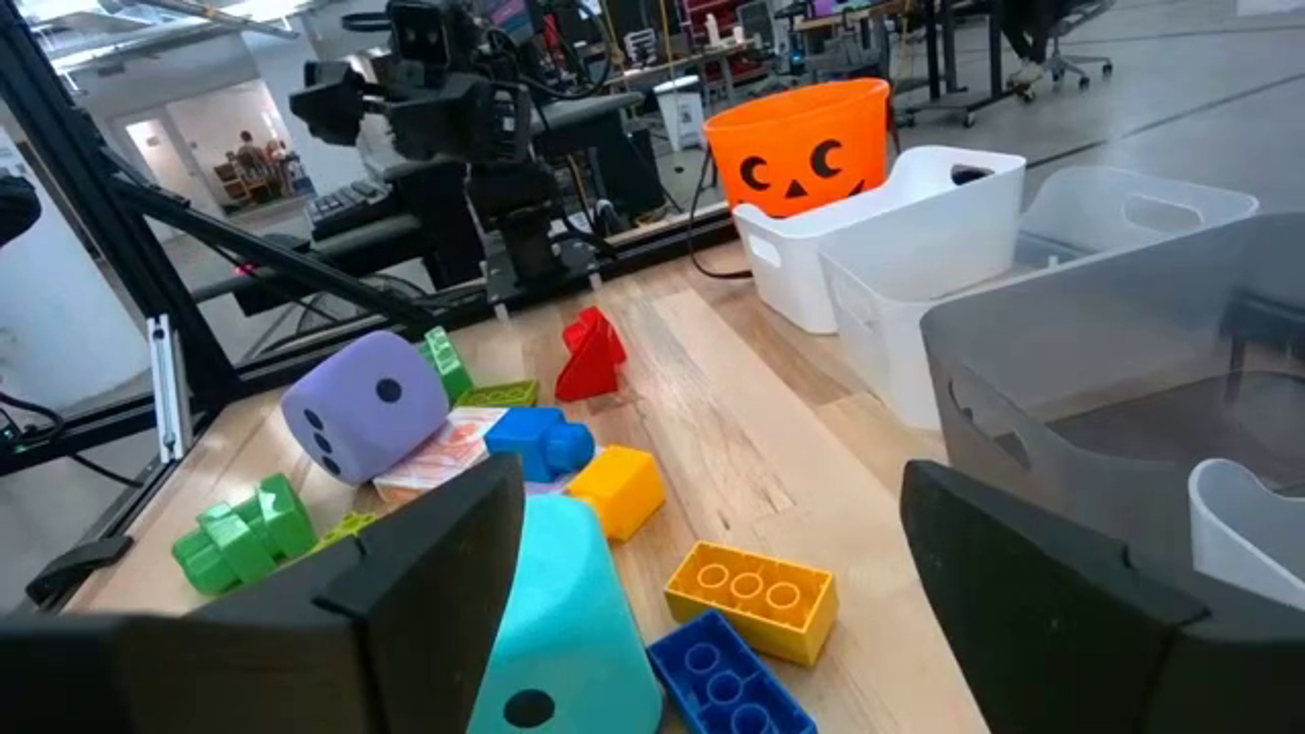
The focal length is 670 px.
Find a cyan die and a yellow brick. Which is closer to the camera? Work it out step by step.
Cyan die: at (551, 610), depth ≈ 20.0 cm
Yellow brick: at (753, 600), depth ≈ 26.7 cm
Compare the depths: 20.0 < 26.7
Closer: cyan die
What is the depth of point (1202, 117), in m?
3.263
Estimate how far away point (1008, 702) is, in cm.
8.1
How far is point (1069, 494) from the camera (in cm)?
22.5
